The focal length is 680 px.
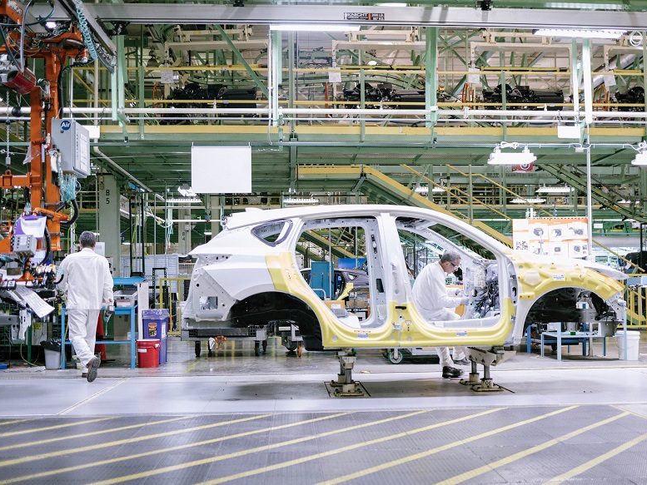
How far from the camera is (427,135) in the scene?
42.3 ft

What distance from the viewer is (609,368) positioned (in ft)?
29.9

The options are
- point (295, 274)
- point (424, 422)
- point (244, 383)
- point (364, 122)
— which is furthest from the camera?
point (364, 122)

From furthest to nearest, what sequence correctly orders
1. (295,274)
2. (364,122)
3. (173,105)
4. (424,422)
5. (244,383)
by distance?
1. (173,105)
2. (364,122)
3. (244,383)
4. (295,274)
5. (424,422)

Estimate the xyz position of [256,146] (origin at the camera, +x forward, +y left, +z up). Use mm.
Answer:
(13120, 1278, 1843)

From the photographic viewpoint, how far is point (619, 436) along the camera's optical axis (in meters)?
5.07

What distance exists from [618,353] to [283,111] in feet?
22.4

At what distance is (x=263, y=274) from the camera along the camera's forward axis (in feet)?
22.0

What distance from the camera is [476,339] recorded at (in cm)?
685

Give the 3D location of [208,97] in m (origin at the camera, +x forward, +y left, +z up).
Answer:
(14.30, 2.40, 3.03)

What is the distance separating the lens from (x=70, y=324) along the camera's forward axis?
836 cm

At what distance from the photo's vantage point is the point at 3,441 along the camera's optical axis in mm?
5258

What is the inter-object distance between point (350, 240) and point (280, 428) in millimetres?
21692

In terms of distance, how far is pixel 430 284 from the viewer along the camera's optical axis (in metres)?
7.69

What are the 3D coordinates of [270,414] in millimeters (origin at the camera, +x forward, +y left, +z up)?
(6173, 481, -1562)

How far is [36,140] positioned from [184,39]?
719cm

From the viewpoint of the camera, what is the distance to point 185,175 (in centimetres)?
1694

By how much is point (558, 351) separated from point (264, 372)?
442 centimetres

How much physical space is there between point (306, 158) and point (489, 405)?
961 centimetres

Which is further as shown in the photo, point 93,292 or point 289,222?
point 93,292

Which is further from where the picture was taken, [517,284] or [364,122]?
[364,122]

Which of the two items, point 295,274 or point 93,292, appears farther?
point 93,292

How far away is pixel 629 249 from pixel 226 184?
1117 inches
